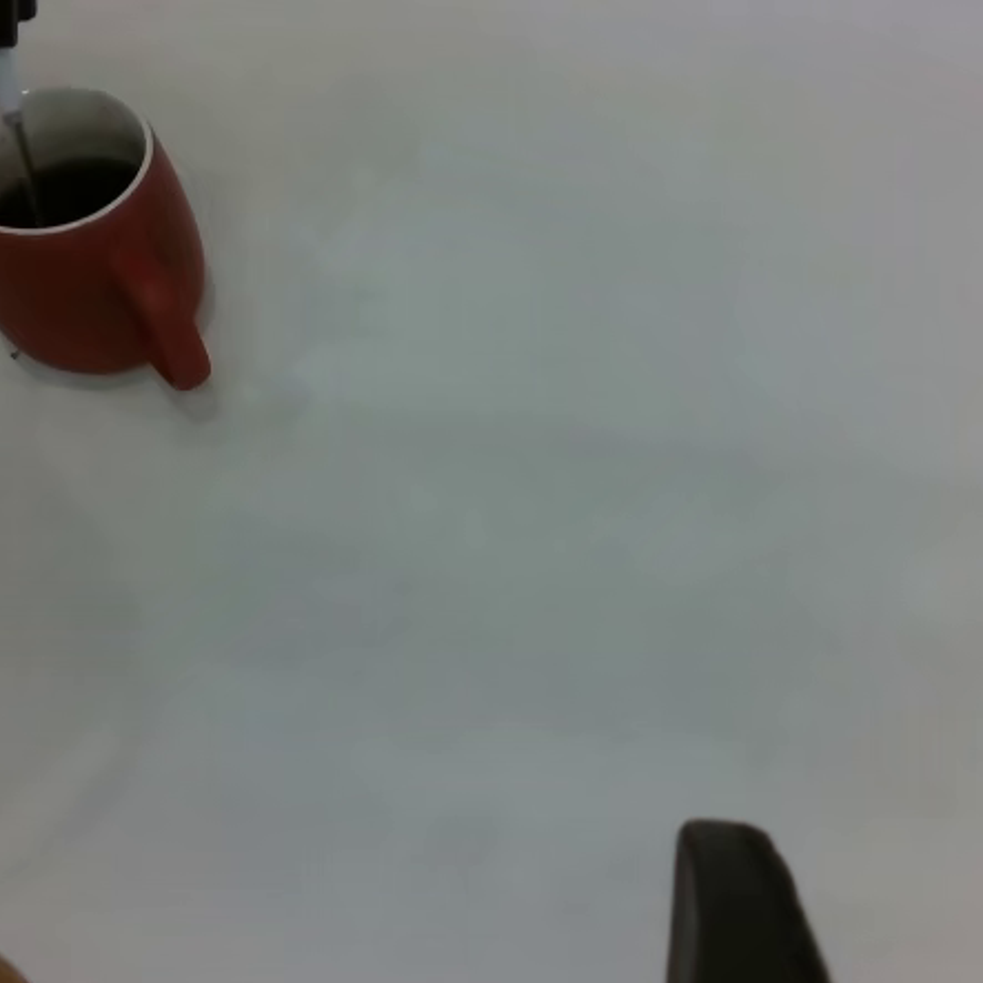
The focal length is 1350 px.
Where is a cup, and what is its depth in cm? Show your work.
Position in the image: (80, 280)
Opposite edges: (31, 94), (123, 372)
Size in pixels = sqrt((123 - 31)**2 + (372 - 94)**2) = 293 px
True size ~ 11.7 cm
Distance from the camera = focal length * true size / size in pixels = 1350 * 11.7 / 293 = 53.9 cm
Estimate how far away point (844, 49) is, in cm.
68.2
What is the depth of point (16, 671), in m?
0.523
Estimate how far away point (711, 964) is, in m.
0.097
